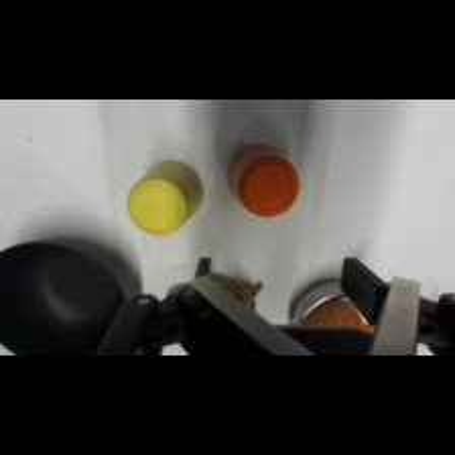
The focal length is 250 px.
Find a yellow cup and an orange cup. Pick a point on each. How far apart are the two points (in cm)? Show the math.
Yellow cup: pixel (169, 193), depth: about 23.4 cm
Orange cup: pixel (261, 177), depth: about 22.3 cm
Offset in the image plane: about 8.7 cm
Depth offset = 23.4 - 22.3 = 1.1 cm
Straight-line distance = sqrt(offset in the image plane^2 + depth offset^2) = sqrt(8.7^2 + 1.1^2) = 8.8 cm
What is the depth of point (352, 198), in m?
0.317
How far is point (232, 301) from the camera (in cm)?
9.5
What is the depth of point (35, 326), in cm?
33.6
